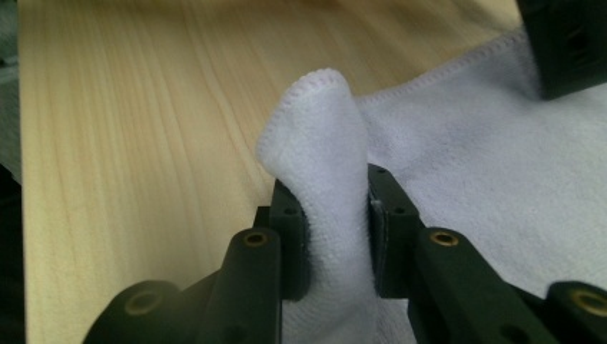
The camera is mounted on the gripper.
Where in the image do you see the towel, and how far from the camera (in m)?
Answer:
(464, 159), 0.131 metres
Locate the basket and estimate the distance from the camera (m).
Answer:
This photo doesn't show any basket.
